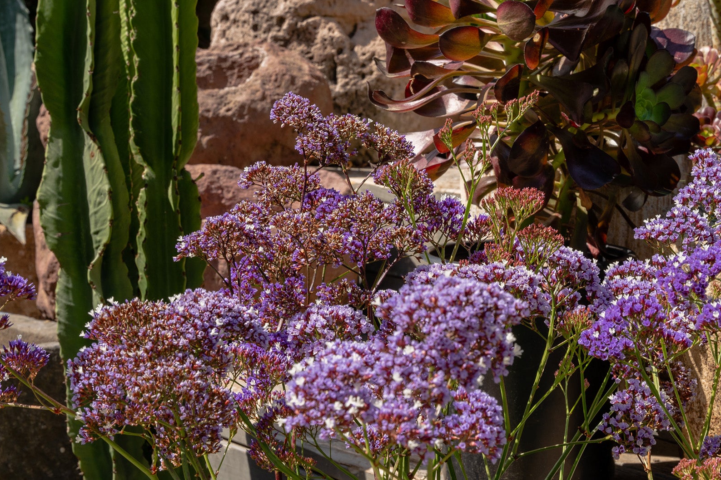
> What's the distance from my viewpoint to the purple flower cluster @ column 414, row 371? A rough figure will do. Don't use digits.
Ninety-five centimetres.
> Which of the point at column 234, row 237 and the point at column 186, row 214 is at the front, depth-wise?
The point at column 234, row 237.
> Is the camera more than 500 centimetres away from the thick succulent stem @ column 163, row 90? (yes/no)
No.
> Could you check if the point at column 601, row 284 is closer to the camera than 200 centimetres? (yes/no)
Yes.
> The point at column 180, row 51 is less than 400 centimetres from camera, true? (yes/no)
Yes.
